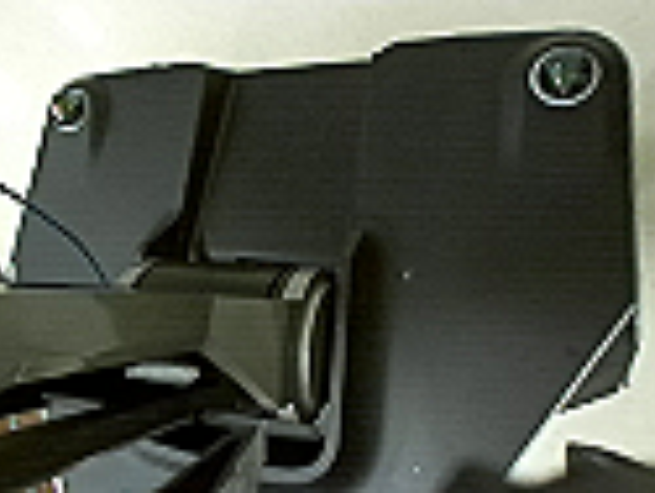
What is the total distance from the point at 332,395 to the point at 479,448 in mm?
119

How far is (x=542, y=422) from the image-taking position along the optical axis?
0.351 metres

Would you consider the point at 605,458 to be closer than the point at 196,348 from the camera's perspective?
Yes

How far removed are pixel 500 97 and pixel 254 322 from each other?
0.277 meters

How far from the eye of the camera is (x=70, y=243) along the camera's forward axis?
53.4cm

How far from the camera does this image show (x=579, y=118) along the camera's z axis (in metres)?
0.377

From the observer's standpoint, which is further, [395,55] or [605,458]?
[395,55]

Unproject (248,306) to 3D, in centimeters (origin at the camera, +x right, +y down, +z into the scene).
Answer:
(-5.1, 4.0, 31.2)

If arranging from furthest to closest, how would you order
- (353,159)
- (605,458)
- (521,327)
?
1. (353,159)
2. (521,327)
3. (605,458)

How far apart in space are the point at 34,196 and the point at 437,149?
46.6 cm

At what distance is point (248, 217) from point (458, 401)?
0.272 m

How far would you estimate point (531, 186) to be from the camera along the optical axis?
0.381m

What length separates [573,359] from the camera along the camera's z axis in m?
0.351

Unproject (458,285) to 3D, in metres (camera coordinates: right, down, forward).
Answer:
(0.107, 0.032, 0.383)

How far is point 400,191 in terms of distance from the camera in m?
0.409

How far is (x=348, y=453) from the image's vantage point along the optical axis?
377 millimetres

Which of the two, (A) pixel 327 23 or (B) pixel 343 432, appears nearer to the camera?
(B) pixel 343 432

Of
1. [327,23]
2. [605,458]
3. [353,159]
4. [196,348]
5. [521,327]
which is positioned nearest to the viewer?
[605,458]

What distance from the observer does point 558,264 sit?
366mm

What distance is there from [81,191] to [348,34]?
0.462 metres

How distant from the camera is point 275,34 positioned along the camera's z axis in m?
0.792

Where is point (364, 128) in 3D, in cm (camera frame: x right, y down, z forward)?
(3.4, -10.8, 43.2)

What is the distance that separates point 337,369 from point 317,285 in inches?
2.79
